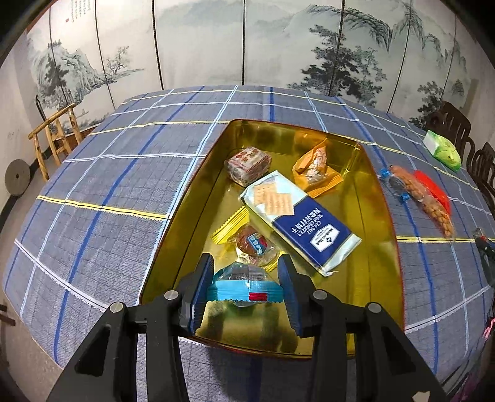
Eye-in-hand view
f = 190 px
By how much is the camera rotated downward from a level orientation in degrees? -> 49°.
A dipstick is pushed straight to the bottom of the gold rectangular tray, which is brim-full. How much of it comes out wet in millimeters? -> 46 millimetres.
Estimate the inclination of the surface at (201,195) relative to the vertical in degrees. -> 2°.
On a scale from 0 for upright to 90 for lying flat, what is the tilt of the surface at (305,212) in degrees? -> 88°.
